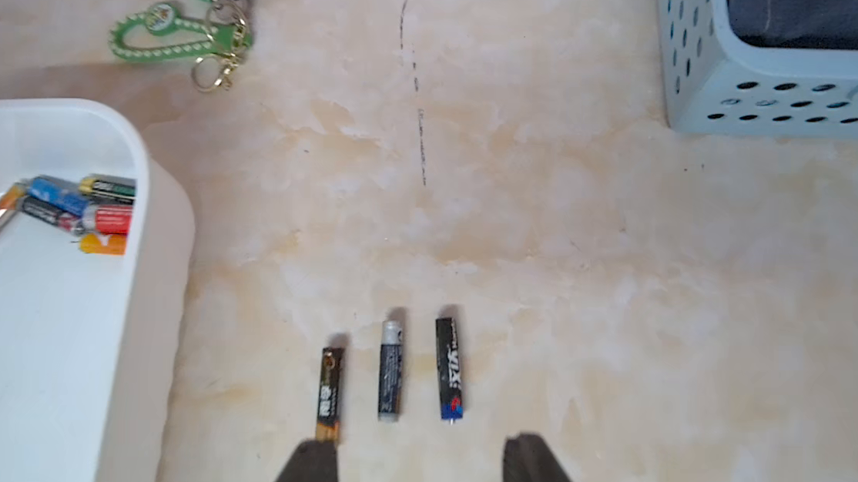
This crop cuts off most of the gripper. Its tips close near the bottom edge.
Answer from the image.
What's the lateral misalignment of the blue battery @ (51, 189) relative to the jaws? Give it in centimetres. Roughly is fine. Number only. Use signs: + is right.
-21

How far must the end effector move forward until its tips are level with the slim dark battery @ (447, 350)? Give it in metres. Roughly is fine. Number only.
0.12

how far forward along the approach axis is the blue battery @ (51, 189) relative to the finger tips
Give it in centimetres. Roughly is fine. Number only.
19

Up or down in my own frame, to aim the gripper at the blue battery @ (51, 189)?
down

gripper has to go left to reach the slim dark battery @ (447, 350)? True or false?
False.

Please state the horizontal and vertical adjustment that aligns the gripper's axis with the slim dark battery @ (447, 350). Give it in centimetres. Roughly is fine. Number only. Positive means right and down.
[1, 8]

